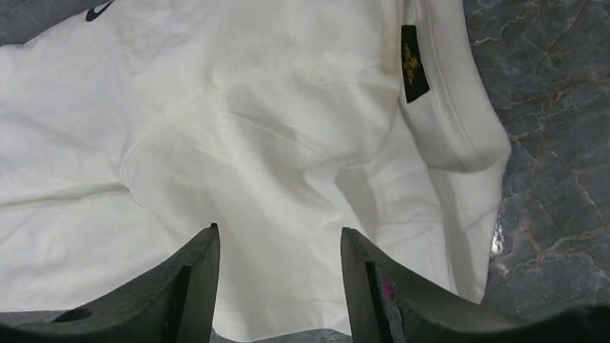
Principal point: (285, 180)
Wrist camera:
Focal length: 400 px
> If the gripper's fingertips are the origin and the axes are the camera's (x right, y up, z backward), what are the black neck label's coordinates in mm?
(74, 74, -73)
